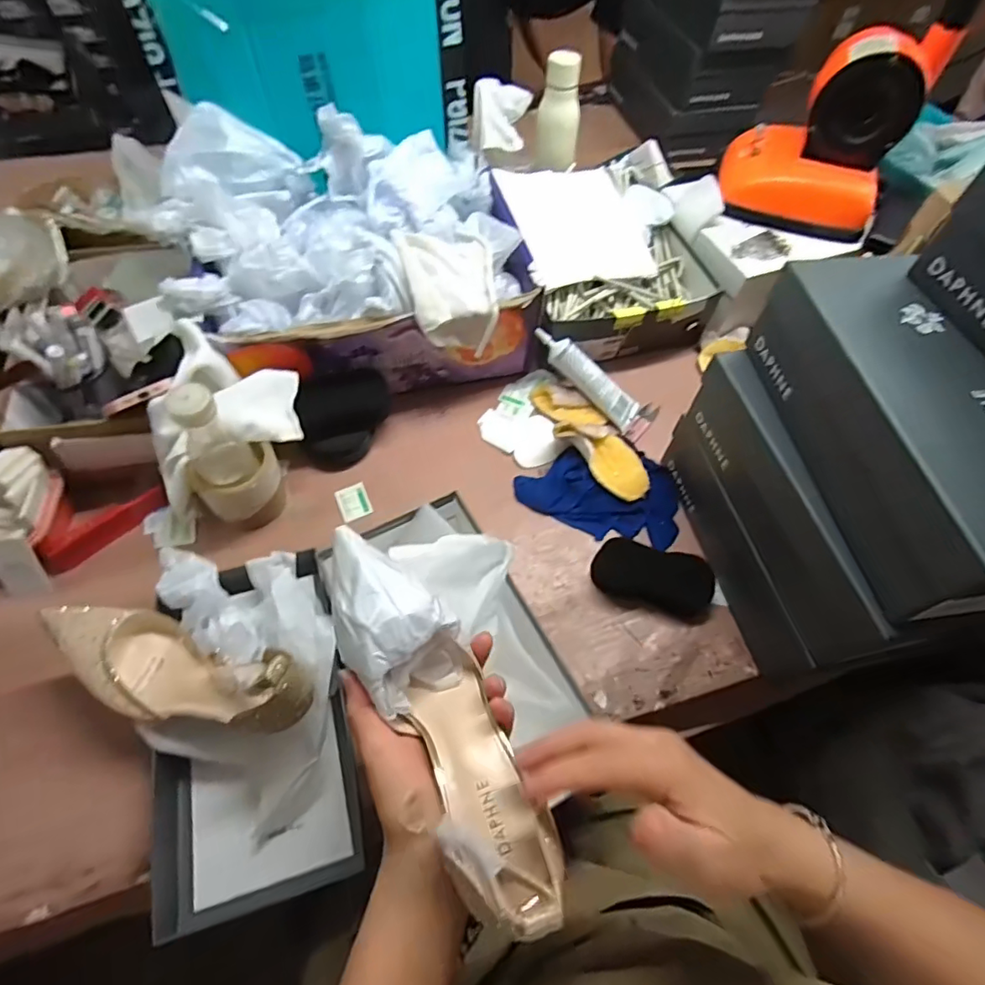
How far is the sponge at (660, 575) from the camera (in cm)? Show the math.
Opposite edges: (591, 561), (714, 596)
True size across the view ≈ 14.2 cm
Size in the image = √((714 - 591)² + (596 - 561)²) = 128 px
Focal length ≈ 550 px
Depth = focal length × true size / size in the image = 550 × 14.2 / 128 = 61.0 cm
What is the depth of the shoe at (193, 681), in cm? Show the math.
Opposite edges: (66, 659), (310, 680)
True size across the view ≈ 21.5 cm
Size in the image = √((310 - 66)² + (680 - 659)²) = 245 px
Depth = focal length × true size / size in the image = 550 × 21.5 / 245 = 48.3 cm
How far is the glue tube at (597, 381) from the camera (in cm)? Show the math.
Opposite edges: (536, 329), (638, 424)
True size across the view ≈ 18.6 cm
Size in the image = √((638 - 536)² + (424 - 329)²) = 139 px
Depth = focal length × true size / size in the image = 550 × 18.6 / 139 = 73.6 cm
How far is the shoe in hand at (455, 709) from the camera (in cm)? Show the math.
Opposite edges: (342, 526), (546, 934)
True size across the view ≈ 27.9 cm
Size in the image = √((546 - 342)² + (934 - 526)²) = 456 px
Depth = focal length × true size / size in the image = 550 × 27.9 / 456 = 33.7 cm
